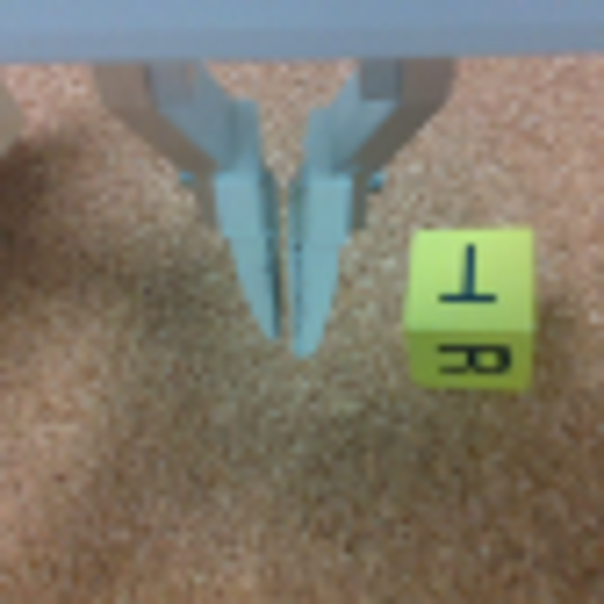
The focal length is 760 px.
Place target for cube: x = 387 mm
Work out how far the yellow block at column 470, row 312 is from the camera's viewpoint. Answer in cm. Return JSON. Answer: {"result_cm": 20.2}
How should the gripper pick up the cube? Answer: Open the jaws wider than the cube, centre them over it, and close gently on two opposite sides.
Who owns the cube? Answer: Can't tell from the photo.
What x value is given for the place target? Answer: 387 mm
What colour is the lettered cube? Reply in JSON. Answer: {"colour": "yellow-green"}
